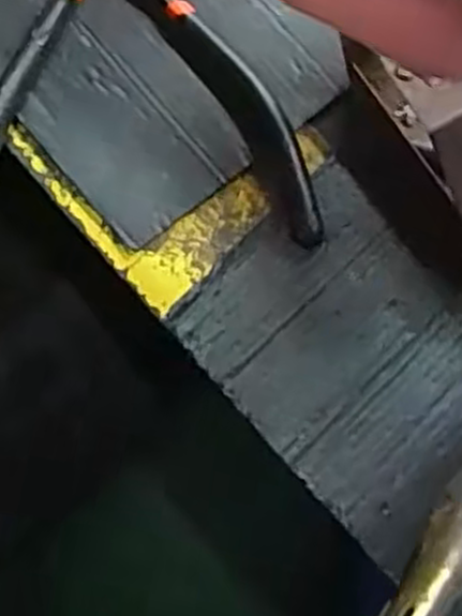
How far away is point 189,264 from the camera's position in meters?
0.310

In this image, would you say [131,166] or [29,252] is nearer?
[131,166]

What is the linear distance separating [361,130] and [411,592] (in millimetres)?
164

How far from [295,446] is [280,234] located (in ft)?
0.244

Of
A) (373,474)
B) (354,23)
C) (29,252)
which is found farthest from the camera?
(29,252)

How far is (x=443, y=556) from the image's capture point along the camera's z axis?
22.0 centimetres

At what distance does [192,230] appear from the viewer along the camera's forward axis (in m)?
0.310

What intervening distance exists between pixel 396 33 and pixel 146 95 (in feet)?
0.531

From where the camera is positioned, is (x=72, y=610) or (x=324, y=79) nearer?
(x=324, y=79)

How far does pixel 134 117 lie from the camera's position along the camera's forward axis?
0.311m

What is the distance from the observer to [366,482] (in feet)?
0.977

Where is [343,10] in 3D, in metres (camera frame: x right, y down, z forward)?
(0.022, -0.060, 0.160)

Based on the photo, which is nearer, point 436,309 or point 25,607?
point 436,309

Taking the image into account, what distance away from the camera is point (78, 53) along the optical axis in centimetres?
31.3

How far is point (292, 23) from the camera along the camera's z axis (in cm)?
31.0

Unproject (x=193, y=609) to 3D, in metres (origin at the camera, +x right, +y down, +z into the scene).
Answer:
(-0.017, 0.148, 0.454)

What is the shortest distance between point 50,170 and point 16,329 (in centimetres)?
14.0

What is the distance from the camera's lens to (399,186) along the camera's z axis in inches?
12.01

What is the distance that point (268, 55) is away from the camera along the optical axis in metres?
0.308

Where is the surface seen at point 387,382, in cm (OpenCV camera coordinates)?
(5.6, 2.6, 30.0)

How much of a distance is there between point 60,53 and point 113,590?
277 millimetres

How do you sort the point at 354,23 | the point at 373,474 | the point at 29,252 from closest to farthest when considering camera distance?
the point at 354,23, the point at 373,474, the point at 29,252

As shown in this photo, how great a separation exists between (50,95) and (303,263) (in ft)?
0.373
